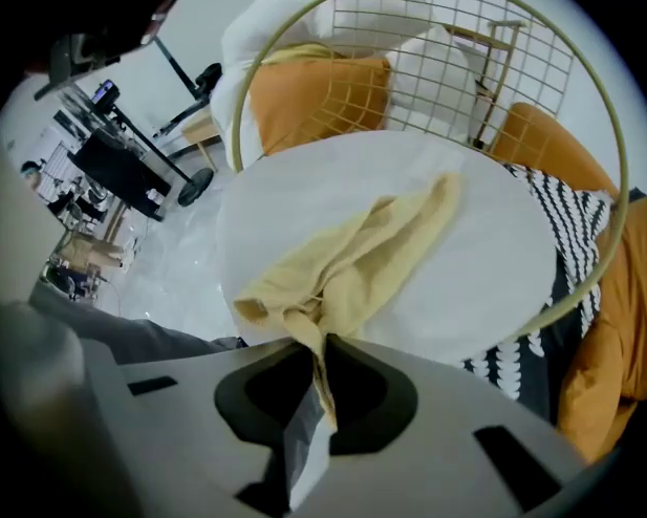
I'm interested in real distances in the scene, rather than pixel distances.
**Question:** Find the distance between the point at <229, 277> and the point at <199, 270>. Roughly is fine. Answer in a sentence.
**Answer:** Going straight from the point at <229, 277> to the point at <199, 270> covers 38 inches.

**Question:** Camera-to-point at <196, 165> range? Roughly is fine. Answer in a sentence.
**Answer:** Judging by eye, the point at <196, 165> is 53 inches from the camera.

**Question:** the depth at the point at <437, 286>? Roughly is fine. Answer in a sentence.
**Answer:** Looking through the camera, the point at <437, 286> is about 5 inches away.

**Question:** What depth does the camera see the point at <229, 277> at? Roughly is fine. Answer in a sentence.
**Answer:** The camera is separated from the point at <229, 277> by 6 inches.

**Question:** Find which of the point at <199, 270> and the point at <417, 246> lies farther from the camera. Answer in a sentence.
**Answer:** Of the point at <199, 270> and the point at <417, 246>, the one with the larger depth is the point at <199, 270>.

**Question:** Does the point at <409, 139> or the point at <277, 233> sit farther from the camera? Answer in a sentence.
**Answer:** Ranking the point at <409, 139> and the point at <277, 233> by depth, the farther comes out as the point at <409, 139>.

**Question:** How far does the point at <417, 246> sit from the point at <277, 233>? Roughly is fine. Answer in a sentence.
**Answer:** The point at <277, 233> and the point at <417, 246> sit about 6 inches from each other.

